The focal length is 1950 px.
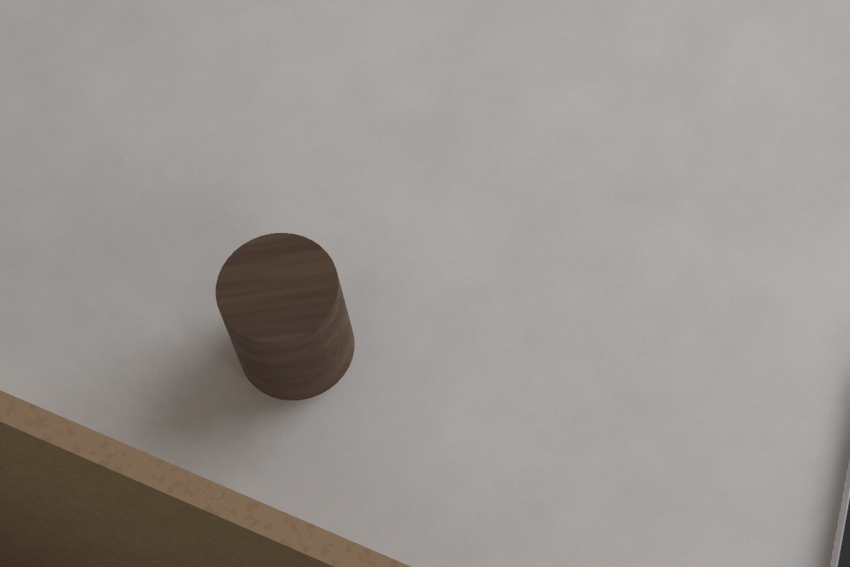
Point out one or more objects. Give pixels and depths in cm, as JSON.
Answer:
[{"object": "cylinder", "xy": [286, 315], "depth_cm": 61.4}]

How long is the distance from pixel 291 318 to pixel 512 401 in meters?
0.081

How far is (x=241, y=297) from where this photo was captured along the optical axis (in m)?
0.619

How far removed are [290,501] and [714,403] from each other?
0.464 feet

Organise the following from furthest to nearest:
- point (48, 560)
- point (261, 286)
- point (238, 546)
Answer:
1. point (261, 286)
2. point (48, 560)
3. point (238, 546)

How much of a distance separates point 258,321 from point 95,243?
9.7 cm

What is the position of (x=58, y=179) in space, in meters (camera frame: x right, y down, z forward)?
(-0.131, -0.037, 0.697)

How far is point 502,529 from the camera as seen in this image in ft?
2.039

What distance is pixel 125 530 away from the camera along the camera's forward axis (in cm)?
50.3

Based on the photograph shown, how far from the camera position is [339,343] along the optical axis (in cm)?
63.4

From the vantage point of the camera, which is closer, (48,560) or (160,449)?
(48,560)

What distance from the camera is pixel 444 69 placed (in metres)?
0.705

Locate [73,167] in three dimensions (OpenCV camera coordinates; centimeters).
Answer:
(-12.6, -4.1, 69.9)

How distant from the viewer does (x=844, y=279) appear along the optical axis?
0.652 meters

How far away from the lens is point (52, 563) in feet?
1.914

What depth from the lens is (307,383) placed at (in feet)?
2.096

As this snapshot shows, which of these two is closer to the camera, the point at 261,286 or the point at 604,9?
the point at 261,286

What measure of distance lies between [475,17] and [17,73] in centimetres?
17.0
